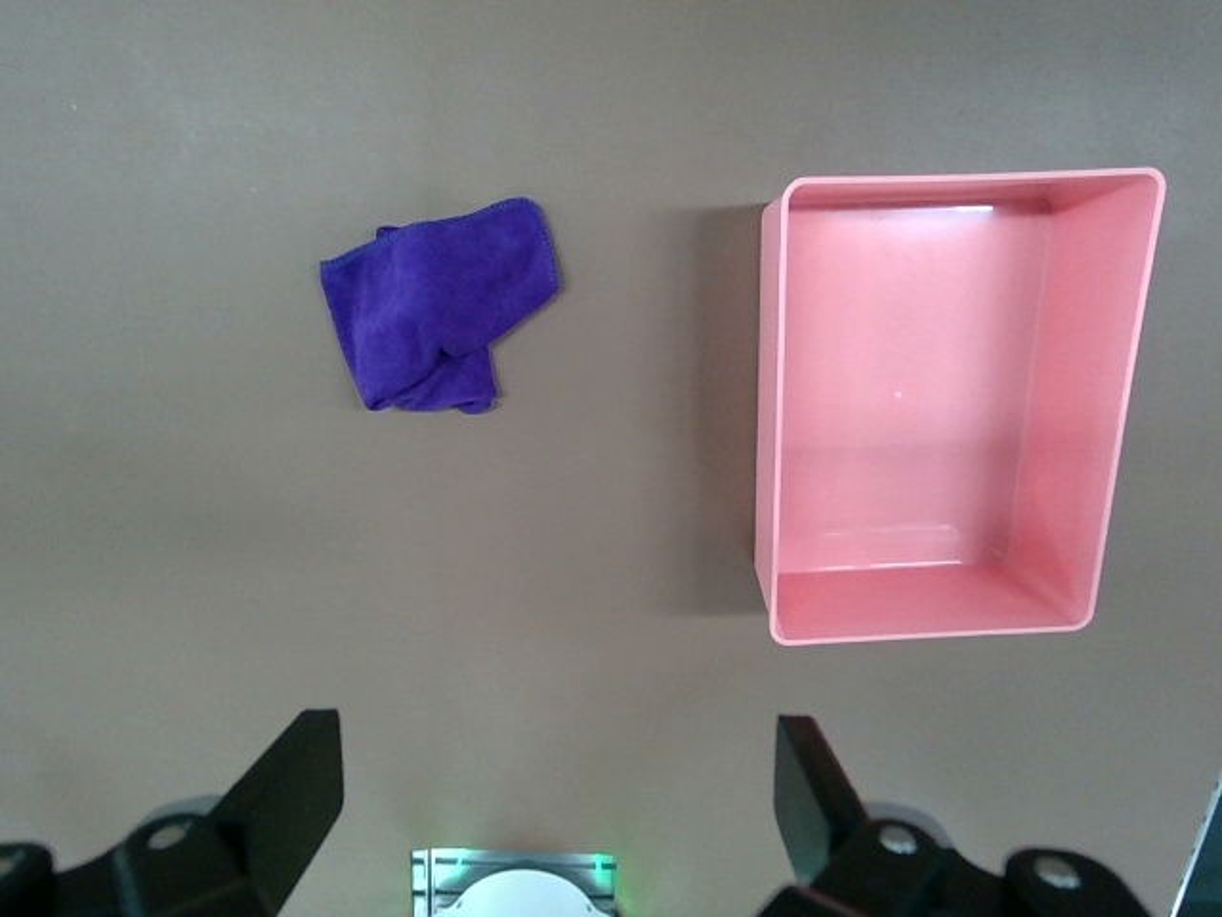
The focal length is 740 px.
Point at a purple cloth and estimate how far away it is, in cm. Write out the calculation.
Location: (426, 295)
Endpoints: (340, 340), (554, 292)
Size in the image = √((554 − 340)² + (340 − 292)²) = 219 px
True size ≈ 16.5 cm
Distance from the camera = focal length × true size ÷ size in the image = 740 × 16.5 ÷ 219 = 55.8 cm
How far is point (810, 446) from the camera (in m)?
0.596
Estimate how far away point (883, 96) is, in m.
0.524
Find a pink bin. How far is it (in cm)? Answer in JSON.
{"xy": [951, 316], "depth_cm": 56.9}
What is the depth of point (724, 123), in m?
0.526
